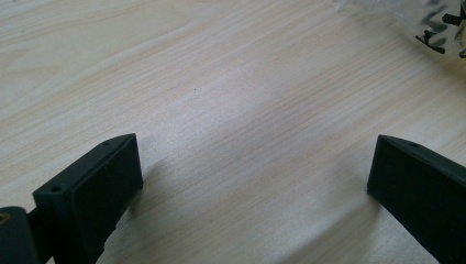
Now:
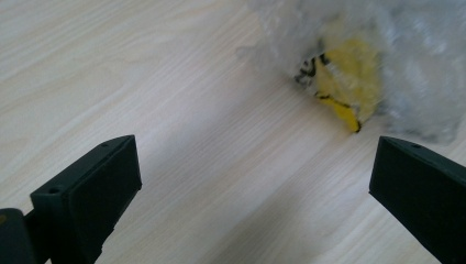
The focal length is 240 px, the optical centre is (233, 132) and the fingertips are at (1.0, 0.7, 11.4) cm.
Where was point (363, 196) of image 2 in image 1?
out of view
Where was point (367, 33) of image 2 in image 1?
out of view
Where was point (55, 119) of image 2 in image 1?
[98, 49]
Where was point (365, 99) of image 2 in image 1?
out of view
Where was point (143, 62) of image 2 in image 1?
[215, 2]
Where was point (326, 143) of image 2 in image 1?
out of view
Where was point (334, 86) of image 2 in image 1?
out of view
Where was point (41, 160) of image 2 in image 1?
[72, 92]
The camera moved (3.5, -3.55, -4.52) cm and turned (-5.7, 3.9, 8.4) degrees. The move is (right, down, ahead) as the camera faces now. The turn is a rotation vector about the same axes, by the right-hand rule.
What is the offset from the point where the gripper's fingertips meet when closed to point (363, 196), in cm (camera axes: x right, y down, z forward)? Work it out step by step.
Match in image 1: out of view, so can't triangulate
Estimated depth ≈ 14.4 cm
Right of the camera = (x - centre x) · depth / focal length = (363 - 233) · 14.4 / 240 = 7.8 cm
Down from the camera = (y - centre y) · depth / focal length = (196 - 132) · 14.4 / 240 = 3.8 cm
From the fingertips = (right, down, depth) - fingertips = (7.8, 3.8, 14.4) - (1.0, 0.7, 11.4) = (6.8, 3.1, 3.0) cm
Would the fingertips close on that exact spot? no
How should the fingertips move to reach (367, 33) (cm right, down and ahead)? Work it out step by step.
Match in image 1: out of view, so can't triangulate
Estimated depth ≈ 14.0 cm
Right of the camera = (x - centre x) · depth / focal length = (367 - 233) · 14.0 / 240 = 7.8 cm
Down from the camera = (y - centre y) · depth / focal length = (33 - 132) · 14.0 / 240 = -5.8 cm
From the fingertips = (right, down, depth) - fingertips = (7.8, -5.8, 14.0) - (1.0, 0.7, 11.4) = (6.8, -6.5, 2.6) cm
Would the fingertips close on that exact spot? no
